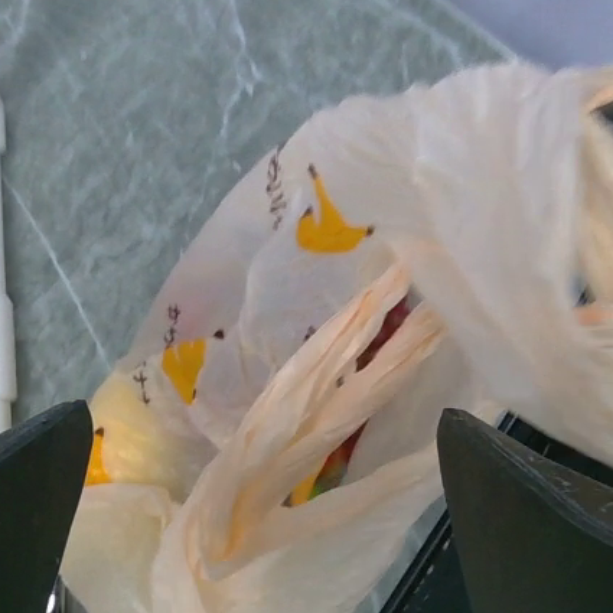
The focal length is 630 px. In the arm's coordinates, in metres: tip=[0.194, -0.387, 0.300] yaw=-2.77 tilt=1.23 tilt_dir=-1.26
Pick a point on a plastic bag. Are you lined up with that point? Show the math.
Plastic bag: pixel (453, 196)
Where the gripper would land if lowered vertically: (231, 467)
Offset right in the picture ≈ 0.050 m
Offset up in the picture ≈ 0.063 m
Picture right, in the arm's axes = (cos(yaw), sin(yaw)) = (cos(-2.77), sin(-2.77)) = (-0.932, -0.363)
Picture up, in the arm's axes = (-sin(yaw), cos(yaw)) = (0.363, -0.932)
Move = offset right × picture right + offset up × picture up = 0.050 × (-0.932, -0.363) + 0.063 × (0.363, -0.932) = (-0.024, -0.077) m
Goal = tip + move = (0.194, -0.387) + (-0.024, -0.077) = (0.170, -0.464) m
Distance to move = √((-0.024)² + (-0.077)²) = 0.081 m
Lined up (within 0.02 m)? 0.081 ≥ 0.02, so no
